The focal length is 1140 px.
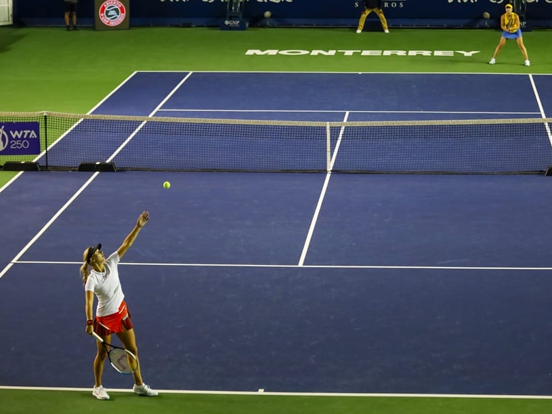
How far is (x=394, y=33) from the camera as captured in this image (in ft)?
123

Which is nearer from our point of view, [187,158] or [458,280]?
[458,280]

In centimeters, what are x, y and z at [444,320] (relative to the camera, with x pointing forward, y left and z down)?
(1543, -228, 153)

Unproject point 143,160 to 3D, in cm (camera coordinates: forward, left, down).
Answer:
(2361, 274, -96)

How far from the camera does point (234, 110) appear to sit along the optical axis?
2747 centimetres

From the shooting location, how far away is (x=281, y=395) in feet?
43.6

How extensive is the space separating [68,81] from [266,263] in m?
14.8

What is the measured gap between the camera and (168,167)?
23.0m

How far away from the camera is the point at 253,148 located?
24.4 metres

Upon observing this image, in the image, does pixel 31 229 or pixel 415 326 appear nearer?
pixel 415 326

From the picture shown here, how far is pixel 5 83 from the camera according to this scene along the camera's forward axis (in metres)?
30.5

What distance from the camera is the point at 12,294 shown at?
54.5 feet

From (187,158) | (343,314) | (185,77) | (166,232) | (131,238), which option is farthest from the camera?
(185,77)

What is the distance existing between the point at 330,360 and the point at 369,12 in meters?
24.2

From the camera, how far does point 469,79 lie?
101 feet

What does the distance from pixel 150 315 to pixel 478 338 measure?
4.47 m

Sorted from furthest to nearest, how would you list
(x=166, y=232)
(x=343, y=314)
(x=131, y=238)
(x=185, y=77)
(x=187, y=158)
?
(x=185, y=77) > (x=187, y=158) > (x=166, y=232) > (x=343, y=314) > (x=131, y=238)

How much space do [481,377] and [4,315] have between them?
662 centimetres

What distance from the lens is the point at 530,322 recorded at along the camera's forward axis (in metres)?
15.3

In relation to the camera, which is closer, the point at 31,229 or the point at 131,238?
the point at 131,238

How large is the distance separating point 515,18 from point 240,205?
45.4ft

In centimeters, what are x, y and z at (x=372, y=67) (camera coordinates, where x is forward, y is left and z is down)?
(3237, -273, -396)

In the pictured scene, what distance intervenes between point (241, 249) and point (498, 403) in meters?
6.42
